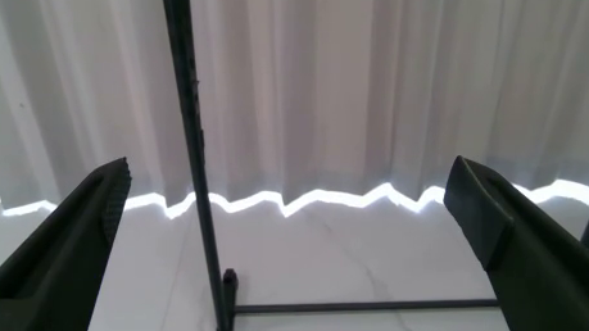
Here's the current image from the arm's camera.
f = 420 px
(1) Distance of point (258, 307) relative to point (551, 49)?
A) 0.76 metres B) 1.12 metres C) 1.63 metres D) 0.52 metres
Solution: B
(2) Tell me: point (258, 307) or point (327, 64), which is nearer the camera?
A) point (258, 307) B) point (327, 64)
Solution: A
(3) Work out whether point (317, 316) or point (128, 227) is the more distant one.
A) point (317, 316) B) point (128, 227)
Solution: B
